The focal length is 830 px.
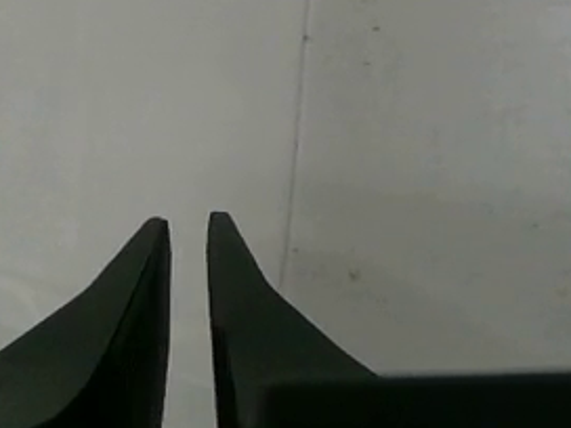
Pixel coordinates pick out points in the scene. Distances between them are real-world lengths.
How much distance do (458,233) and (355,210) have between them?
27mm

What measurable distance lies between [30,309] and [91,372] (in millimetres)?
194

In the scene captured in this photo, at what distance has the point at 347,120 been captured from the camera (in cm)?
21.8

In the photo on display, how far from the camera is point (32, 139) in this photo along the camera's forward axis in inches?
10.19

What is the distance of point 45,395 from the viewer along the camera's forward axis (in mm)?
75

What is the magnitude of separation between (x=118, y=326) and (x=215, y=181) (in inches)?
5.53

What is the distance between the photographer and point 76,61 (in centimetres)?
24.9

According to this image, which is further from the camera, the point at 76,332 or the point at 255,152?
the point at 255,152

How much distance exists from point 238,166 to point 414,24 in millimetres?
62

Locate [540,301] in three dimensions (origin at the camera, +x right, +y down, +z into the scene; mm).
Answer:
(60, 20, 205)

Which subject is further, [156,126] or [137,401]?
[156,126]

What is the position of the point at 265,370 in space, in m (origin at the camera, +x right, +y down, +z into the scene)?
(-0.002, 0.015, 0.084)

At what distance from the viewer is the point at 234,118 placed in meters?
0.231

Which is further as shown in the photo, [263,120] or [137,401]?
[263,120]

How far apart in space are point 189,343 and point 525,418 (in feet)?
0.700

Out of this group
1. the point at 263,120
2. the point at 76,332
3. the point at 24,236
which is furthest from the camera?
the point at 24,236

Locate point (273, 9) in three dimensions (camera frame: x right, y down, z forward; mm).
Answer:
(-3, -56, 223)

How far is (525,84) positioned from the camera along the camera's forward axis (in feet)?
0.658

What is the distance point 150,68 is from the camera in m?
0.239

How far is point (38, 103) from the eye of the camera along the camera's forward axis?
0.256m

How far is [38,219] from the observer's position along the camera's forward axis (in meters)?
0.260

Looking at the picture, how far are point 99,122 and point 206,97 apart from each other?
3.8cm

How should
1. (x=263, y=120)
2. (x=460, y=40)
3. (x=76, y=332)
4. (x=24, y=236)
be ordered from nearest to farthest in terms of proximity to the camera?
(x=76, y=332) → (x=460, y=40) → (x=263, y=120) → (x=24, y=236)
